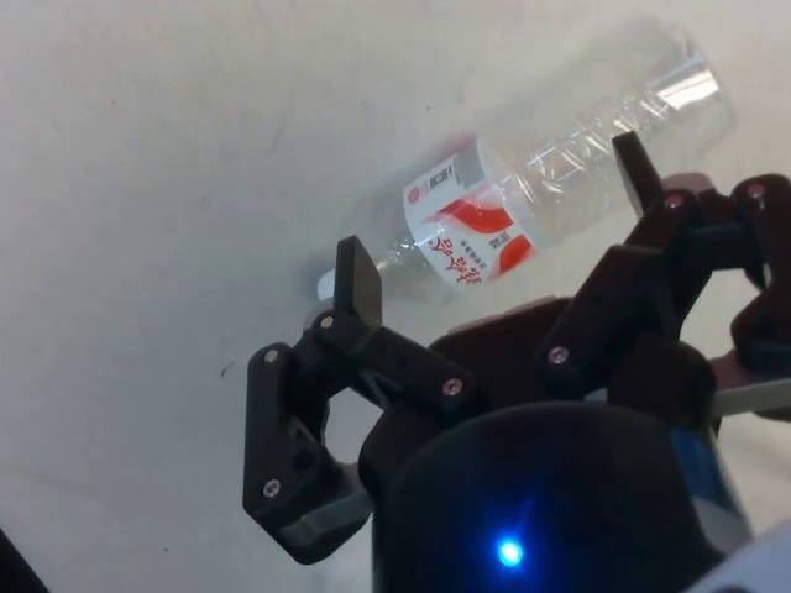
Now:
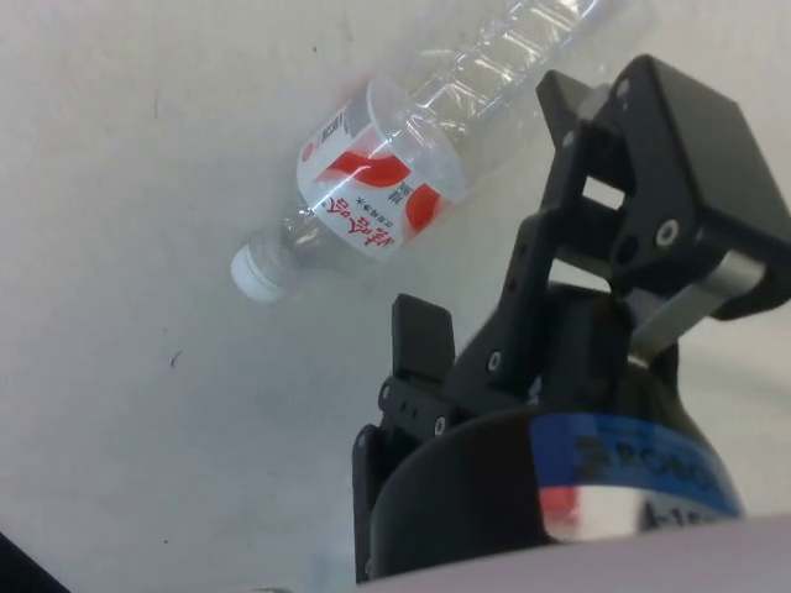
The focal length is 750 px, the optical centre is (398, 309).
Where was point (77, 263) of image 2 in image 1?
[162, 270]
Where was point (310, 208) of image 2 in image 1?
[417, 243]
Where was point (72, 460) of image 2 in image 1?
[100, 459]
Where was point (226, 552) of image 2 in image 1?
[226, 565]
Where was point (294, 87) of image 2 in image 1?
[402, 137]
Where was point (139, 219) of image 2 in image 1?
[232, 236]
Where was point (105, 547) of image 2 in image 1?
[107, 551]
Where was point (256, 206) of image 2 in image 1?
[342, 237]
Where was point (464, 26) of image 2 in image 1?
[559, 105]
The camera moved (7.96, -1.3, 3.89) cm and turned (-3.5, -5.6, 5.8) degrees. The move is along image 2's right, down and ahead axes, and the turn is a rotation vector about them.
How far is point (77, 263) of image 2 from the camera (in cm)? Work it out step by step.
In image 1: (162, 270)
Lens distortion: small
With the camera's turn undone = (162, 270) rotated by (3.5, 5.6, -5.8) degrees = (235, 245)
Parallax in x = 235 − 77 = 158 px
Pixels from centre = 235 − 398 = -163 px
Depth = (focal length × move right − pixels from centre × move ahead) / parallax = (750 × 7.96 − (-163) × 3.89) / 158 = (5970 − (-634.07)) / 158 = 6604.07 / 158 = 41.8 cm
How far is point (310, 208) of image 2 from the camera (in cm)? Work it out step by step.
In image 1: (417, 243)
Lens distortion: small
With the camera's turn undone = (417, 243) rotated by (3.5, 5.6, -5.8) degrees = (482, 191)
Parallax in x = 482 − 310 = 172 px
Pixels from centre = 482 − 398 = 84 px
Depth = (focal length × move right − pixels from centre × move ahead) / parallax = (750 × 7.96 − 84 × 3.89) / 172 = (5970 − 326.76) / 172 = 5643.24 / 172 = 32.8 cm
